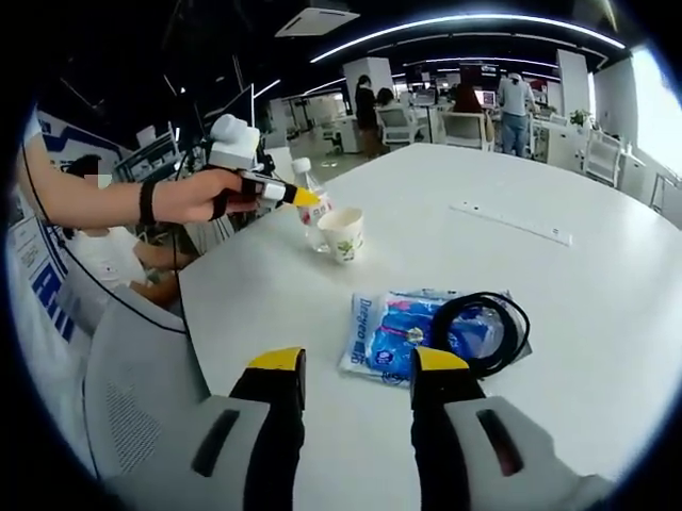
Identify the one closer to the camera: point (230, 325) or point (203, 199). point (203, 199)
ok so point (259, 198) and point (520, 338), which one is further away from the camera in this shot point (259, 198)
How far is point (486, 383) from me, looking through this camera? 17.3 cm
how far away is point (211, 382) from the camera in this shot 22.5 cm
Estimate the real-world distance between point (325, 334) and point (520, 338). 23.3 cm
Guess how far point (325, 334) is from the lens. 27.4 cm
